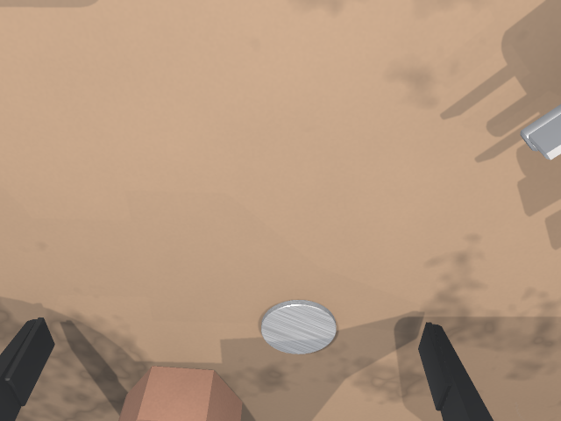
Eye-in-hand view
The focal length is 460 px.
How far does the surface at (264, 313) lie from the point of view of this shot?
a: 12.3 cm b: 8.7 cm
a
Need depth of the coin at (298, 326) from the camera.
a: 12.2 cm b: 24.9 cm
a
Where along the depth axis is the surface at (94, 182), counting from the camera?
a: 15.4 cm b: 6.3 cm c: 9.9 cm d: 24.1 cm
c
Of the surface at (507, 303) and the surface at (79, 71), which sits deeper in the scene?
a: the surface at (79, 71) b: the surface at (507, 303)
b
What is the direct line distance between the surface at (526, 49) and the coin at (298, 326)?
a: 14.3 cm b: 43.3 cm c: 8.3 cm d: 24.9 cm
c
